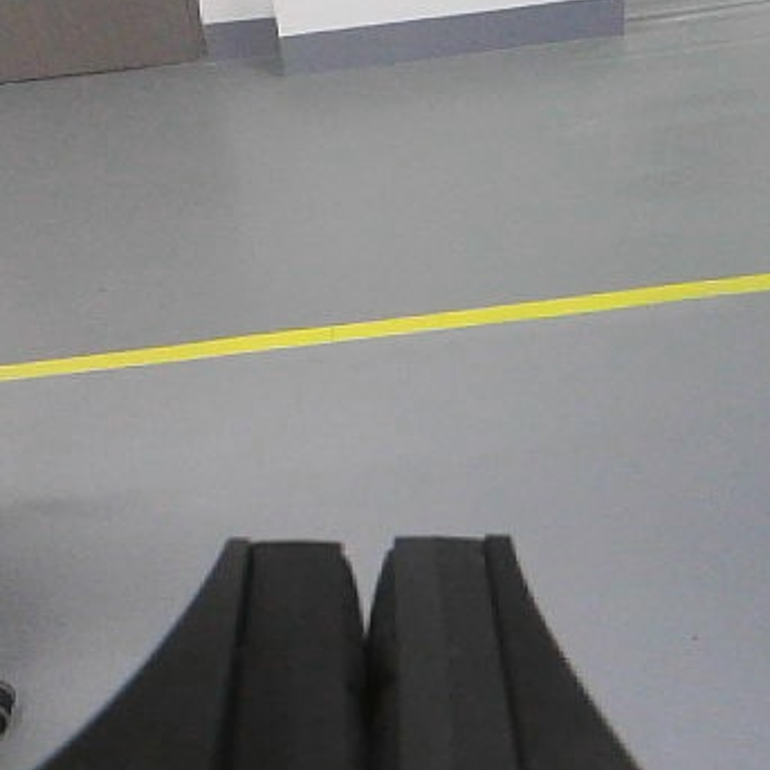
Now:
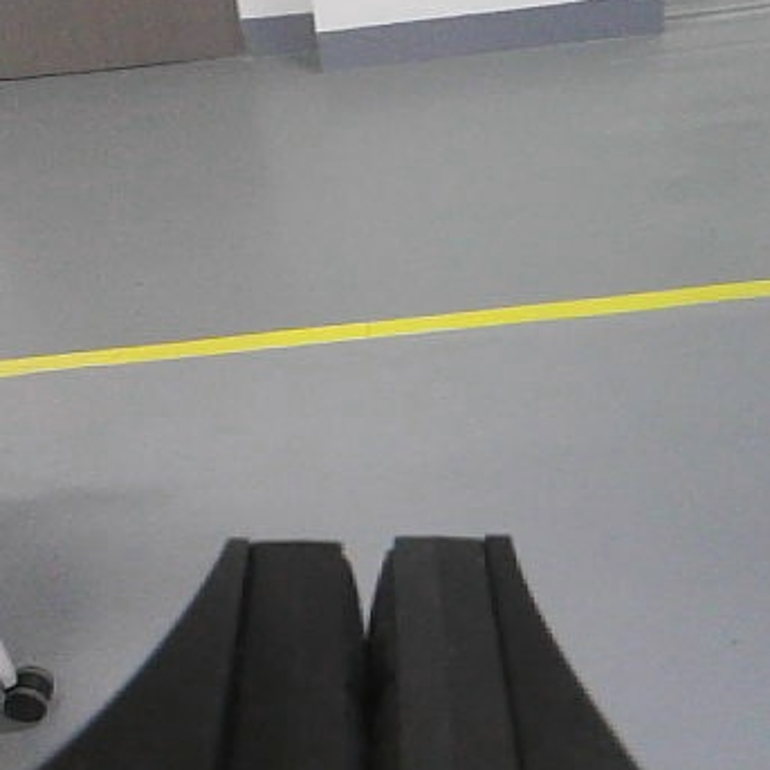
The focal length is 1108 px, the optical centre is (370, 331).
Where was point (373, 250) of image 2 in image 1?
[337, 254]
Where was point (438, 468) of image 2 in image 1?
[403, 471]
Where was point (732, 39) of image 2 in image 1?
[691, 40]
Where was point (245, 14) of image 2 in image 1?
[207, 19]
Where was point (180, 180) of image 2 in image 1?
[143, 186]
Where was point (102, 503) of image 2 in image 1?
[64, 513]
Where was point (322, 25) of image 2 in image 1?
[285, 30]
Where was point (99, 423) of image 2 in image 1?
[62, 432]
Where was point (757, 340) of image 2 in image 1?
[717, 338]
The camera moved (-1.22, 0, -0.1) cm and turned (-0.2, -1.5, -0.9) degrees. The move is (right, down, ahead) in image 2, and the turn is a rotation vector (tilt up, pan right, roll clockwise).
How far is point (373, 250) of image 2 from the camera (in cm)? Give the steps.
In image 1: (337, 254)
Lens distortion: small
Without the rotation = (337, 254) rotated by (0.2, 1.5, 0.9) degrees = (367, 250)
Disparity in x = 367 - 373 = -6 px, too small to triangulate
Depth ≈ 224.1 cm
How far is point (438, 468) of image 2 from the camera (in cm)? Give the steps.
In image 1: (403, 471)
Lens distortion: small
Without the rotation = (403, 471) rotated by (0.2, 1.5, 0.9) degrees = (430, 468)
Disparity in x = 430 - 438 = -8 px, too small to triangulate
Depth ≈ 161.3 cm
